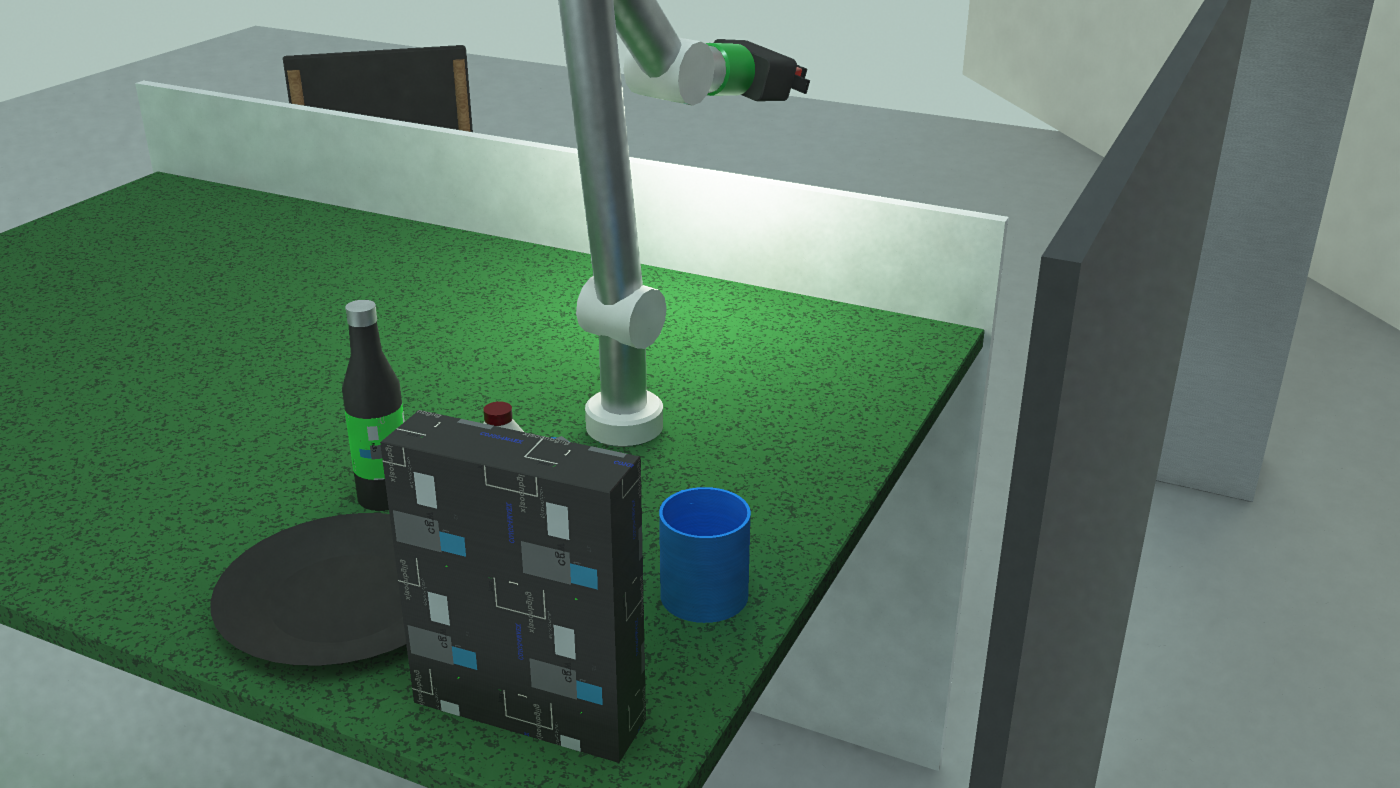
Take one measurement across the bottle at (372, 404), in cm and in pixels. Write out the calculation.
Actual size ≈ 5.7 cm
Edges: (345, 408), (401, 401)
Size in the image = √((401 - 345)² + (408 - 401)²) = 56 px
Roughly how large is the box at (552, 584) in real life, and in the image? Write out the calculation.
Actual size ≈ 21.0 cm
Edges: (399, 588), (642, 583)
Size in the image = √((642 - 399)² + (588 - 583)²) = 243 px
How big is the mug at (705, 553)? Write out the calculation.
Actual size ≈ 13.2 cm
Edges: (705, 487), (705, 622)
Size in the image = 622 - 487 = 135 px
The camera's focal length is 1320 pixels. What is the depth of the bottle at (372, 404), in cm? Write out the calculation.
Depth = focal length · actual size / size in the image = 1320 · 5.7 / 56 = 134.4 cm
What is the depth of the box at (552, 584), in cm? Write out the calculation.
Depth = focal length · actual size / size in the image = 1320 · 21.0 / 243 = 114.1 cm
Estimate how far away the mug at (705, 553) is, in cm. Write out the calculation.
Depth = focal length · actual size / size in the image = 1320 · 13.2 / 135 = 129.1 cm
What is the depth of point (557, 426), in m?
1.598
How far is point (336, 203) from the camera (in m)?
2.260
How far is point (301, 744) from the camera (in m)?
2.281
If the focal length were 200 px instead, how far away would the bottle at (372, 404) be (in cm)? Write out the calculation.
Depth = focal length · actual size / size in the image = 200 · 5.7 / 56 = 20.4 cm
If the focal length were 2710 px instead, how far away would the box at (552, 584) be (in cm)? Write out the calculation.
Depth = focal length · actual size / size in the image = 2710 · 21.0 / 243 = 234.2 cm
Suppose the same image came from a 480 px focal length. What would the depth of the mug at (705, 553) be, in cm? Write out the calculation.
Depth = focal length · actual size / size in the image = 480 · 13.2 / 135 = 46.9 cm
